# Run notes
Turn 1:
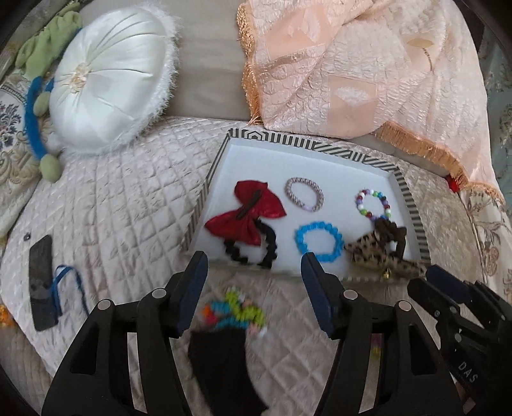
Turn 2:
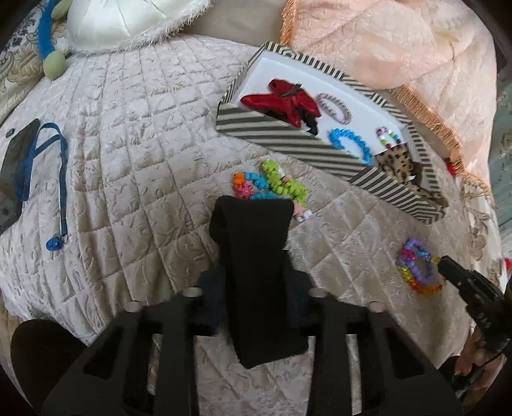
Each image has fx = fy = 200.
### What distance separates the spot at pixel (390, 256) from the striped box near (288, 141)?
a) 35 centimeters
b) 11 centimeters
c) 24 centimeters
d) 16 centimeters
d

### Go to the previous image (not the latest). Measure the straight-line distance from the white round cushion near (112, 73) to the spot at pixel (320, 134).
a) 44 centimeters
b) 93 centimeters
a

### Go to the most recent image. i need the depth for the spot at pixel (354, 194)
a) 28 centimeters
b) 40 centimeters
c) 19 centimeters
c

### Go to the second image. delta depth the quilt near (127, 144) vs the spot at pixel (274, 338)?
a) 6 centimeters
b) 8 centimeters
a

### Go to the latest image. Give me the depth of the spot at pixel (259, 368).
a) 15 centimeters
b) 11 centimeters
b

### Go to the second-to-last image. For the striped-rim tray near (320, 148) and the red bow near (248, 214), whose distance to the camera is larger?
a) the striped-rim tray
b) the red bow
a

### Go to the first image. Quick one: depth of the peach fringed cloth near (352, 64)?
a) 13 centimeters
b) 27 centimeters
b

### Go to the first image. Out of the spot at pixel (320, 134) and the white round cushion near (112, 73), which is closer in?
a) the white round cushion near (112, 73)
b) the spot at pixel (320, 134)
a

